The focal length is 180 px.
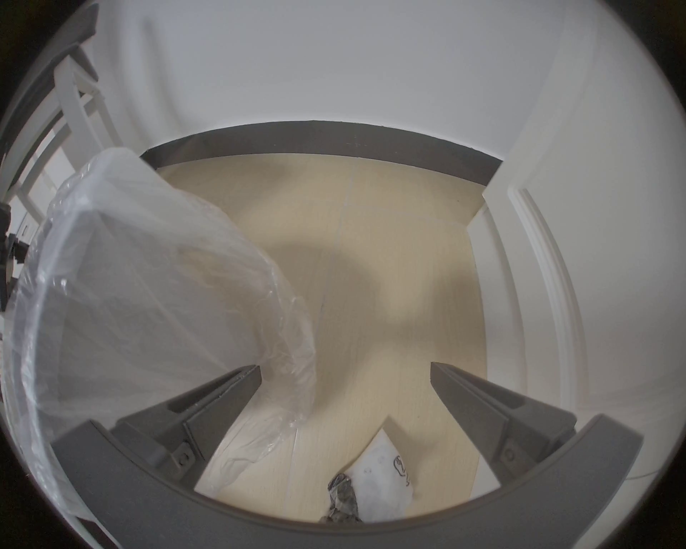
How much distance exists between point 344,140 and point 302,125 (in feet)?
0.382

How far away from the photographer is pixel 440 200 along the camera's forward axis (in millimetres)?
380

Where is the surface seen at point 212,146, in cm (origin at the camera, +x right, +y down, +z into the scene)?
(-41.2, -40.6, 43.0)

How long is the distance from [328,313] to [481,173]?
21.45 inches

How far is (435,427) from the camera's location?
0.189 m

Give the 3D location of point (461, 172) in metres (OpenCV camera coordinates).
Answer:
(0.328, -0.285, 0.414)

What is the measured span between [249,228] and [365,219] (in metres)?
0.221

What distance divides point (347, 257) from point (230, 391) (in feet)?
0.847

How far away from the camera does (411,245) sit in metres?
0.317

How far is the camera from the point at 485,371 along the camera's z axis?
21.8 cm

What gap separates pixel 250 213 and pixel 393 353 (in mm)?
363

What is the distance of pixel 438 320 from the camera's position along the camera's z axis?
25.8 centimetres

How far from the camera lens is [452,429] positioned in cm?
18.5

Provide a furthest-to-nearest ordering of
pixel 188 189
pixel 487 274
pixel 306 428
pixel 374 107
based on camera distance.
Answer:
pixel 188 189
pixel 374 107
pixel 487 274
pixel 306 428

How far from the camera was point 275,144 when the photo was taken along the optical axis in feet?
1.419

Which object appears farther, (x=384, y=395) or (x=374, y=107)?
(x=374, y=107)

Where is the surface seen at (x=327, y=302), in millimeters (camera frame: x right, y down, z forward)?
(-22, 40, 267)

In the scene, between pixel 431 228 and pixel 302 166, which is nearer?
pixel 431 228

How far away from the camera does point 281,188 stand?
379 mm

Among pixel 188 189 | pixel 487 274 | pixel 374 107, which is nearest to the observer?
pixel 487 274

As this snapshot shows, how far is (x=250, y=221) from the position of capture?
333 millimetres

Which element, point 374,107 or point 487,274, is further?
point 374,107

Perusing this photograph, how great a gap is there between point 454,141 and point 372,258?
384 mm
